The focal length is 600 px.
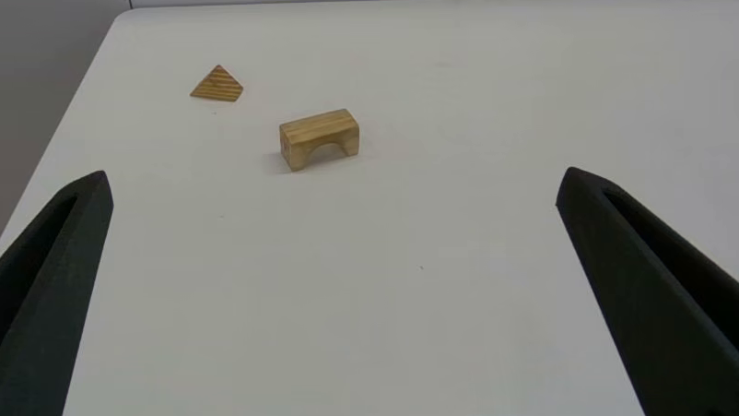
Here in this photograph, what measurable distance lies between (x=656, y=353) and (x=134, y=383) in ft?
1.038

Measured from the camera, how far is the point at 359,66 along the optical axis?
61.1 centimetres

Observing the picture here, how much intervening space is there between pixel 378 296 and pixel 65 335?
0.316m

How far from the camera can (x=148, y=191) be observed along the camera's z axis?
46.2 cm

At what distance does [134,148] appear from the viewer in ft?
1.645

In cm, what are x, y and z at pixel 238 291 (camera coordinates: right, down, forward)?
(-9.0, 5.6, 39.5)

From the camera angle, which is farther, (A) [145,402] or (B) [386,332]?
(B) [386,332]

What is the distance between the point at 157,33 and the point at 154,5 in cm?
7.9

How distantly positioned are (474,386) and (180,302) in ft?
0.636

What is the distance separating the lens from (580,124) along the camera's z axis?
551 mm

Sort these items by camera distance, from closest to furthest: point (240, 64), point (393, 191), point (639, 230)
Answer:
point (639, 230), point (393, 191), point (240, 64)

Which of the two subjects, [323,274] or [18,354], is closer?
[18,354]

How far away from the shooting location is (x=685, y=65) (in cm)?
63.3

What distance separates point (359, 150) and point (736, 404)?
17.37 inches

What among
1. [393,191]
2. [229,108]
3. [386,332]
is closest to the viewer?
[386,332]

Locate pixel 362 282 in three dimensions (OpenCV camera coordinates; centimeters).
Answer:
(-0.6, 5.1, 40.7)

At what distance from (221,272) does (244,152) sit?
0.441 feet

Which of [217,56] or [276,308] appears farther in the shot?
[217,56]

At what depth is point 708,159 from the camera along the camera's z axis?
1.714ft

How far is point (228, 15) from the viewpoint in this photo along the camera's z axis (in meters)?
0.690

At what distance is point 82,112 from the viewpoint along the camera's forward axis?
21.18 inches

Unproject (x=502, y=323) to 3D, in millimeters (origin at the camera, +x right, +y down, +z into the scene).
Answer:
(83, 73, 390)

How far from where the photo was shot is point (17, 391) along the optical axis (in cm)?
7.2
